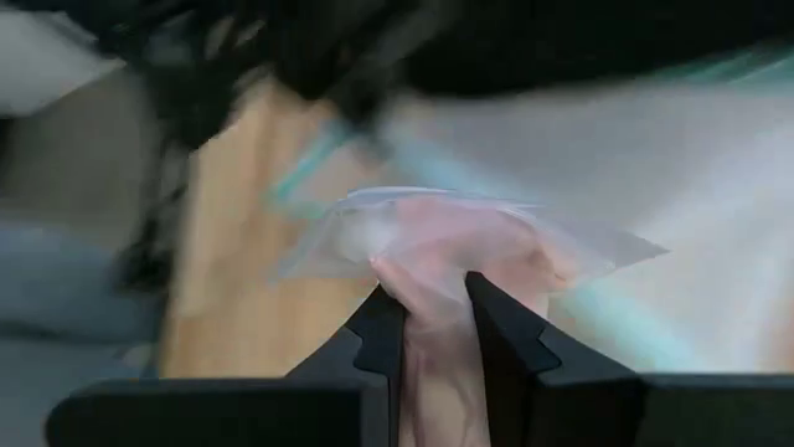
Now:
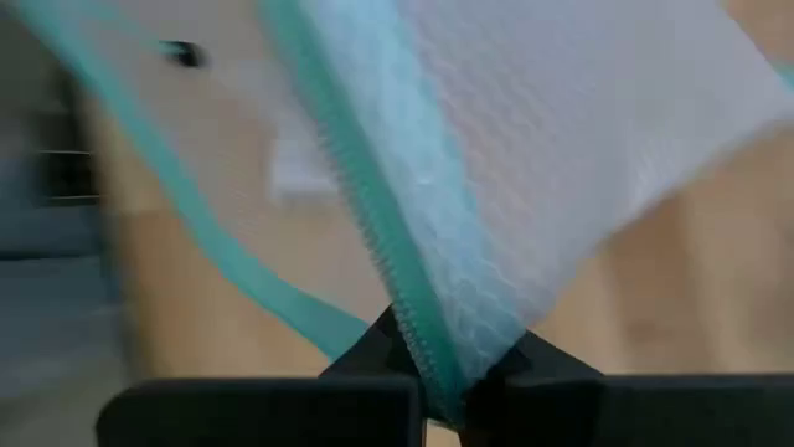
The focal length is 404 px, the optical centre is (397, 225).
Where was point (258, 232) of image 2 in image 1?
[294, 356]
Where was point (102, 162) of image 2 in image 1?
[173, 262]
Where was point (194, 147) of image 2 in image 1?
[258, 266]
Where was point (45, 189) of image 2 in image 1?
[120, 276]
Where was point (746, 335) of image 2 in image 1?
out of view
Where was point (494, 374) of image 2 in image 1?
on the gripper
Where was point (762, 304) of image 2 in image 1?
out of view
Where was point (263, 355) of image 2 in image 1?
out of view
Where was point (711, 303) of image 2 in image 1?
out of view
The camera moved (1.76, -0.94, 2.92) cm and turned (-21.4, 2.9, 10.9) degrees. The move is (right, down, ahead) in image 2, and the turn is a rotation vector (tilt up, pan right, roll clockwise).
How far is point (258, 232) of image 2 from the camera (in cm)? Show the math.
Same point in image 1: (294, 356)
Lens distortion: small
Corrected for the turn = (294, 356) rotated by (21.4, -2.9, -10.9) degrees = (290, 220)
Shift in x = 290 - 258 = 32 px
Pixels from centre = 290 - 397 = -107 px
Depth = (focal length × move right - pixels from centre × move ahead) / shift = (404 × 1.76 - (-107) × 2.92) / 32 = (711.04 - (-312.44)) / 32 = 1023.48 / 32 = 32.0 cm
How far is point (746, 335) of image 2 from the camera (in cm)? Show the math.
Same point in image 1: out of view, so can't triangulate
Estimated depth ≈ 20.1 cm
